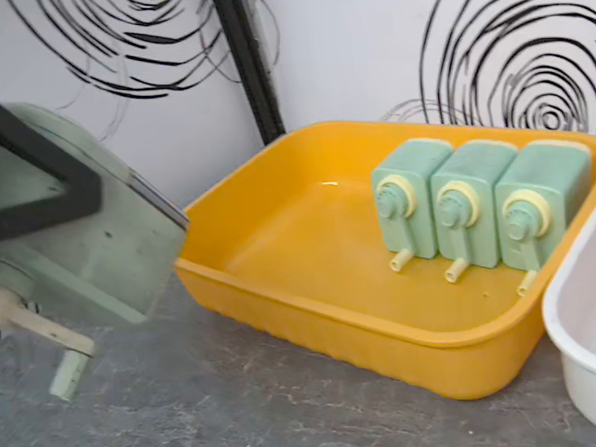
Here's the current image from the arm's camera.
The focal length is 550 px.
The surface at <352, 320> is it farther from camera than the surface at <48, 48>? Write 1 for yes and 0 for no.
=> 0
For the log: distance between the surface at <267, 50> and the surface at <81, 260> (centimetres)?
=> 66.7 centimetres
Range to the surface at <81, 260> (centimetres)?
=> 24.4 centimetres
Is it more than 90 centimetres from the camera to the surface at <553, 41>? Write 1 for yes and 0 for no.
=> 0
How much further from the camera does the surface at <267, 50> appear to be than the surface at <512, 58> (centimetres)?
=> 25.9 centimetres
